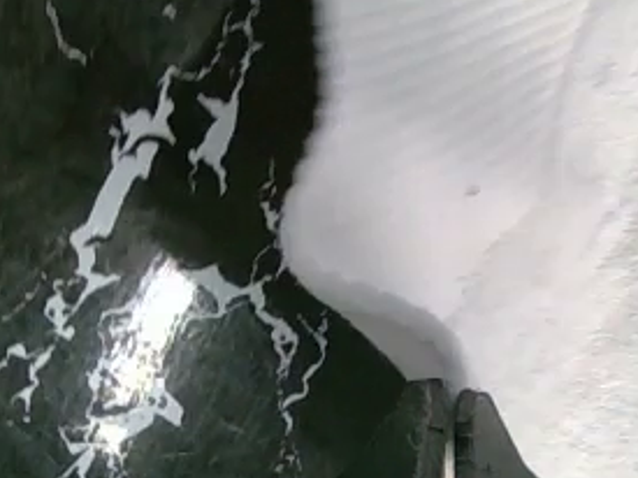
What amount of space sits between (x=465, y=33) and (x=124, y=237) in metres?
0.093

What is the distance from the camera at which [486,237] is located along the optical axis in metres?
0.243

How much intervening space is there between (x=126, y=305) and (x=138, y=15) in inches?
2.60

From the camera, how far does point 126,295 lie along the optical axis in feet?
0.720

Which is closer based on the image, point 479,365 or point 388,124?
point 388,124

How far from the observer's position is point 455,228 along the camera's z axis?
0.787 ft

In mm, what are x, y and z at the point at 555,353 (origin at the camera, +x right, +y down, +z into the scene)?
(69, 34, 258)

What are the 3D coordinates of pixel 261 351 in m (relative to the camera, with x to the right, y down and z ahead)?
(-0.014, 0.029, 0.233)

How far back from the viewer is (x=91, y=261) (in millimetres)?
215

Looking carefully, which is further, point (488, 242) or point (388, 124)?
point (488, 242)

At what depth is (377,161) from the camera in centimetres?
22.6

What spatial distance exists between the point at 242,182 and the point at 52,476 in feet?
0.284

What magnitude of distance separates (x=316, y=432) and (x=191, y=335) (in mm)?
46

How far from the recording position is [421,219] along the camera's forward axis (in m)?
0.236

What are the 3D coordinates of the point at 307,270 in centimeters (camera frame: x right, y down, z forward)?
(-0.2, 0.8, 22.9)

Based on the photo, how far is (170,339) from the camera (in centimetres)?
22.6

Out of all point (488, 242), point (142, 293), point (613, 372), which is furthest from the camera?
point (613, 372)

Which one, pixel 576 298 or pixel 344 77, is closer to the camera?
pixel 344 77

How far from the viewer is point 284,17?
8.14 inches

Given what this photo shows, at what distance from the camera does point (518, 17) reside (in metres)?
0.220

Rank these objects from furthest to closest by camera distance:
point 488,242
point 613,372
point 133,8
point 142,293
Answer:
point 613,372, point 488,242, point 142,293, point 133,8

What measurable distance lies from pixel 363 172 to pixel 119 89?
5.9 centimetres
